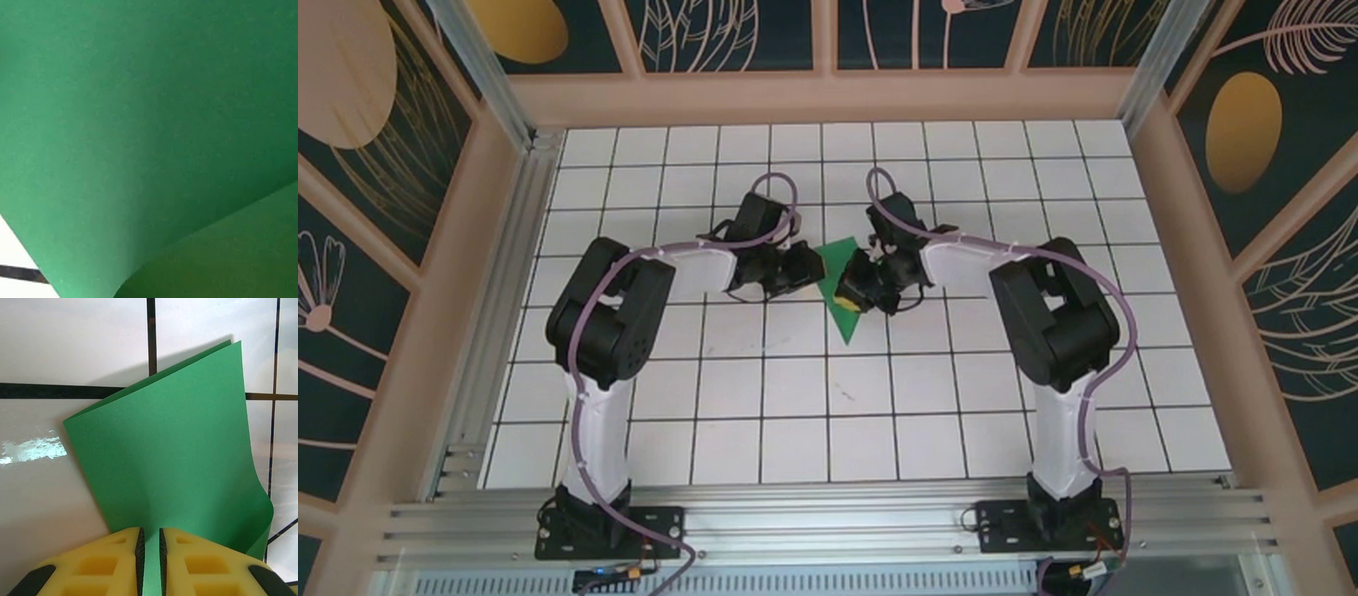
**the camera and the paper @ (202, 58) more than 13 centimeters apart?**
No.

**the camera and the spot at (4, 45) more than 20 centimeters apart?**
No.

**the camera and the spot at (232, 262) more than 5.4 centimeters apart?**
Yes.

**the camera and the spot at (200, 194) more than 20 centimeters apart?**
No.

